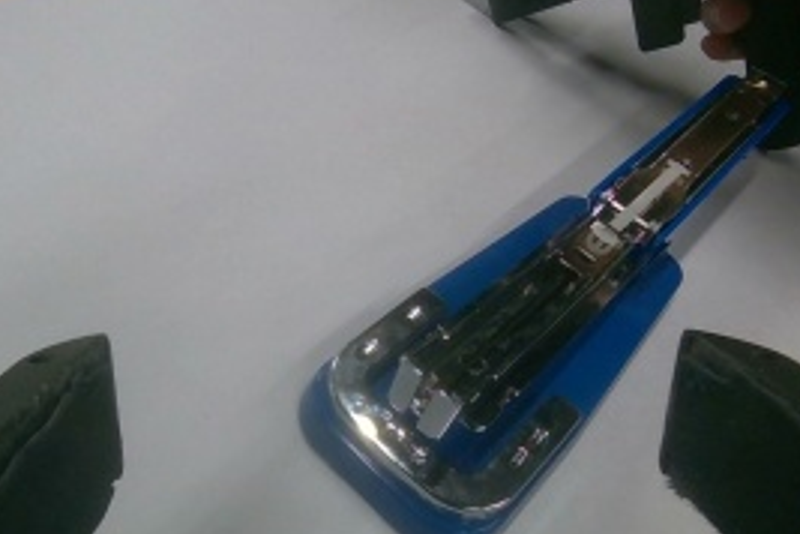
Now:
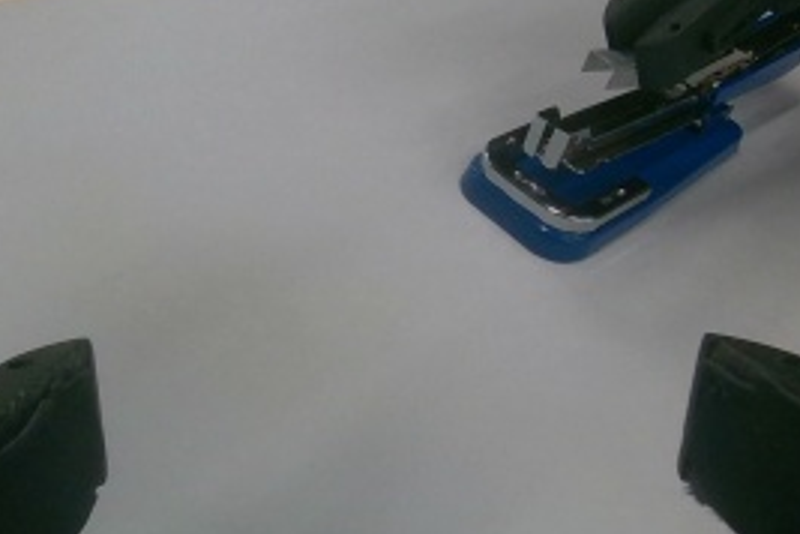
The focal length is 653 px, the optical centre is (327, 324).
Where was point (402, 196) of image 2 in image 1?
[211, 453]
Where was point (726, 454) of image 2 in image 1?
on the gripper
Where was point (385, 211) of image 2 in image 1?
[180, 493]
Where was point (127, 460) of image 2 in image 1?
out of view
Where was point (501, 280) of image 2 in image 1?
out of view
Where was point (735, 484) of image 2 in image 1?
on the gripper
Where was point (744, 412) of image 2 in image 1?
on the gripper
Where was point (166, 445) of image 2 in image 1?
out of view
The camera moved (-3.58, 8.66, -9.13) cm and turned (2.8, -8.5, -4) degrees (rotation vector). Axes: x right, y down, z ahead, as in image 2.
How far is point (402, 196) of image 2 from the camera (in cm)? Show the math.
Same point in image 1: (211, 453)
Lens distortion: small
Corrected for the turn = (211, 453) rotated by (-2.8, 8.5, 4) degrees = (299, 479)
Disparity in y = 479 − 196 = 283 px
Pixels from centre = 479 − 324 = 155 px
Depth = (focal length × move down − pixels from centre × move ahead) / disparity = (653 × 8.66 − 155 × (-9.13)) / 283 = (5654.98 − (-1415.15)) / 283 = 7070.13 / 283 = 25.0 cm
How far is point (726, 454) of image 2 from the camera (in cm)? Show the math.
Same point in image 1: it moves with the camera, so can't triangulate
Estimated depth ≈ 8.4 cm
